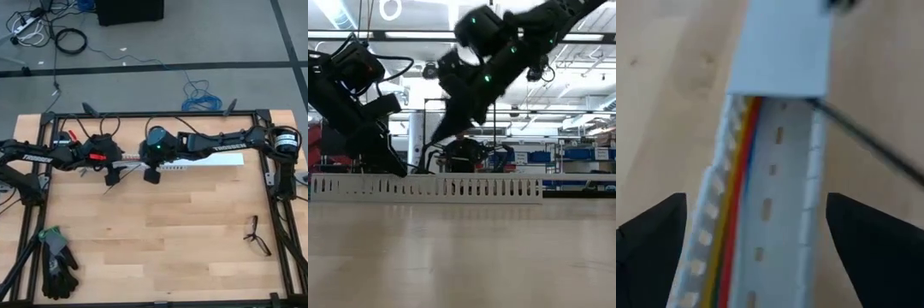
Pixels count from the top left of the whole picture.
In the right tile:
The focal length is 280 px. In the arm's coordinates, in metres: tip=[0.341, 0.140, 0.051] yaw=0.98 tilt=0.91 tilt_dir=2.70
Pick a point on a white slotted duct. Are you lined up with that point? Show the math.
White slotted duct: at (776, 163)
Spot straight below the gripper: (770, 234)
Offset right in the picture: about 0.007 m
Offset up in the picture: about 0.038 m
Picture right, in the arm's axes = (cos(yaw), sin(yaw)) = (cos(0.98), sin(0.98)) = (0.557, 0.830)
Picture up, in the arm's axes = (-sin(yaw), cos(yaw)) = (-0.830, 0.557)
Move = offset right * picture right + offset up * picture up = 0.007 * (0.557, 0.830) + 0.038 * (-0.830, 0.557) = (-0.028, 0.027) m
Target = tip + move = (0.341, 0.140) + (-0.028, 0.027) = (0.313, 0.167) m
Distance to move = sqrt((-0.028)^2 + 0.027^2) = 0.039 m
Lined up (within 0.02 m)? 0.039 >= 0.02, so no
